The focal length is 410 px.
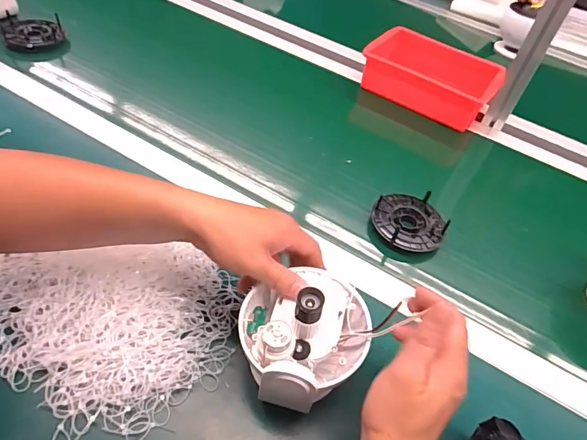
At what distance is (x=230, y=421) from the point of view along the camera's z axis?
1.261ft

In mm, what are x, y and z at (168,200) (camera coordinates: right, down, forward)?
(-106, -17, 359)

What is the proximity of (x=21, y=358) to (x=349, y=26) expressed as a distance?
1343mm

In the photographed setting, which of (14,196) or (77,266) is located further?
(77,266)

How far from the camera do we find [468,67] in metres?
0.814

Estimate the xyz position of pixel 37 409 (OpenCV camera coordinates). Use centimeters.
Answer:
(-22.0, 16.3, 36.8)

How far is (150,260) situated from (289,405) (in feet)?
0.680

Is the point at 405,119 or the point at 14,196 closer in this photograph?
the point at 14,196

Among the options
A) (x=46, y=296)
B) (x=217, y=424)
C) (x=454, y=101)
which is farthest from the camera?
(x=454, y=101)

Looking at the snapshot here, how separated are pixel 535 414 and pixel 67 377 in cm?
45.5

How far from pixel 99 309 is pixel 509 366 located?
432 millimetres

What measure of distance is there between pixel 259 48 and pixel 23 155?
0.636 m

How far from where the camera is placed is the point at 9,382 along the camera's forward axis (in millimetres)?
381

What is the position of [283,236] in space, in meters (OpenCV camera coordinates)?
(-0.009, 0.015, 0.376)

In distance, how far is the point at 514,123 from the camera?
2.554 feet

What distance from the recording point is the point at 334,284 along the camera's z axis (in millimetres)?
406

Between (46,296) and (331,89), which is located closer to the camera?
(46,296)

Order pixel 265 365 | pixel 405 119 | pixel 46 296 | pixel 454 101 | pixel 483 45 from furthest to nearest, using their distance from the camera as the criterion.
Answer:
pixel 483 45 → pixel 405 119 → pixel 454 101 → pixel 46 296 → pixel 265 365

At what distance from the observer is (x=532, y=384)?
0.435 m

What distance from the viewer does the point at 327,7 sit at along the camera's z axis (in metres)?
1.361

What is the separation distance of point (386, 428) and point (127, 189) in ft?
0.907

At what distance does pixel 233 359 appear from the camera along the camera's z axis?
417mm

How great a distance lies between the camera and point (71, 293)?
421mm
